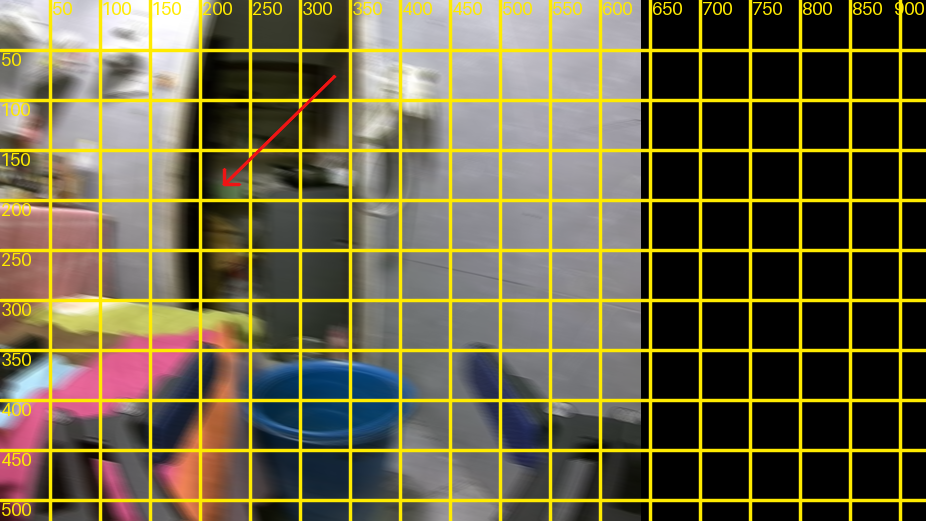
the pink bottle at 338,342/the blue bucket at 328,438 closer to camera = The blue bucket
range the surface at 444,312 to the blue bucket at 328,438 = 59.2 centimetres
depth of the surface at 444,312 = 77.7 centimetres
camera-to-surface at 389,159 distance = 99.0 centimetres
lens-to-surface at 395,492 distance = 57.3 centimetres
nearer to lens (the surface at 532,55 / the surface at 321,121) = The surface at 532,55
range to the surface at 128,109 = 79.2 centimetres
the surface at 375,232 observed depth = 103.3 centimetres
